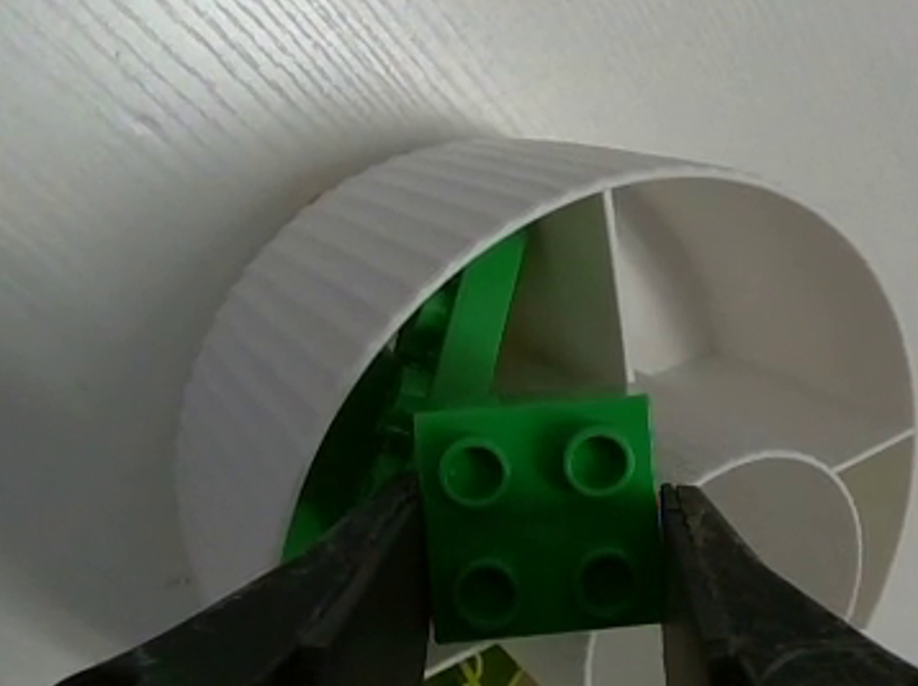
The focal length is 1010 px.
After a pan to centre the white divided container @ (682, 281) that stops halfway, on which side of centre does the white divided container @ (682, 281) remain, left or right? right
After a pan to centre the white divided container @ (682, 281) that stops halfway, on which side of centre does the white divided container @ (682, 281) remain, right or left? right
